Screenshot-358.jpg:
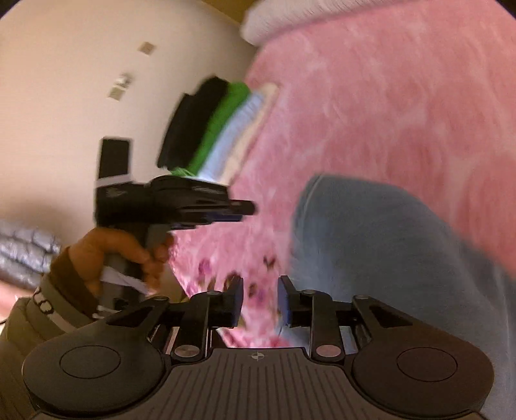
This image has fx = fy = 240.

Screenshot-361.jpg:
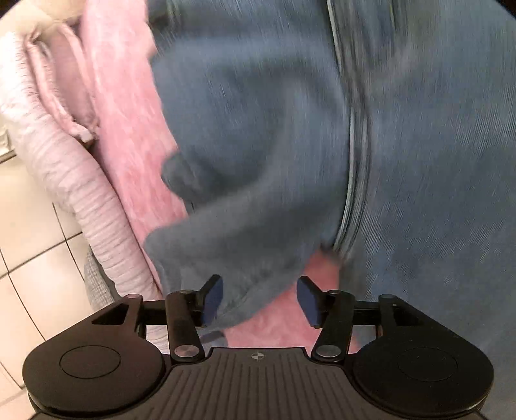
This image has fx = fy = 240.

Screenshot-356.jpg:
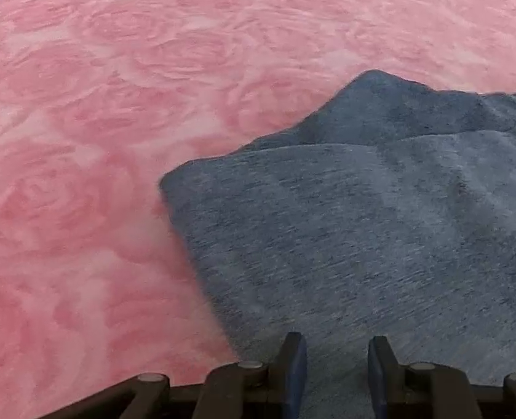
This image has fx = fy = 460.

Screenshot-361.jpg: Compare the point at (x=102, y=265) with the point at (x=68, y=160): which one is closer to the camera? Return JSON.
{"answer": "point at (x=68, y=160)"}
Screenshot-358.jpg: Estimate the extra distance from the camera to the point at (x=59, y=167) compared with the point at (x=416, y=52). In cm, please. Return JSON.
{"answer_cm": 86.2}
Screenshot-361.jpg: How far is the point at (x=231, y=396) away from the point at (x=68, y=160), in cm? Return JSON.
{"answer_cm": 58.1}
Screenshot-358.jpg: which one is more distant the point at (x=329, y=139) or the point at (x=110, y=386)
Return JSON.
{"answer": "point at (x=329, y=139)"}
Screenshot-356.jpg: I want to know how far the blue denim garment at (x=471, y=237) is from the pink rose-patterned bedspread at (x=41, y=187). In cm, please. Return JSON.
{"answer_cm": 25.0}
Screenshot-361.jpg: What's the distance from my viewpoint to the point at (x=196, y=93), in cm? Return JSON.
{"answer_cm": 16.6}
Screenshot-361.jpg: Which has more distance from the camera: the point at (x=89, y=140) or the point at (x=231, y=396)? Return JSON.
{"answer": "point at (x=89, y=140)"}
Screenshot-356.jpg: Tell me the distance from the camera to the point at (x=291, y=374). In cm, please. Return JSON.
{"answer_cm": 10.5}
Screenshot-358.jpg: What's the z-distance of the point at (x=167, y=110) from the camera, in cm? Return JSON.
{"answer_cm": 140.9}
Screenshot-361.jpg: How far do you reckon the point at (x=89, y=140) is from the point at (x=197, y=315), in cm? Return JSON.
{"answer_cm": 59.5}
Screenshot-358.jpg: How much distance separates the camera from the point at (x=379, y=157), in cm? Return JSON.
{"answer_cm": 25.6}
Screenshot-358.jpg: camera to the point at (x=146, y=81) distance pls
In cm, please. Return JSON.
{"answer_cm": 126.9}
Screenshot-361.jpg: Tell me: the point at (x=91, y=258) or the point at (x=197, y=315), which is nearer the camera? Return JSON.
{"answer": "point at (x=197, y=315)"}
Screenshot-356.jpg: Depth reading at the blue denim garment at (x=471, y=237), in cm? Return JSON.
{"answer_cm": 19.7}
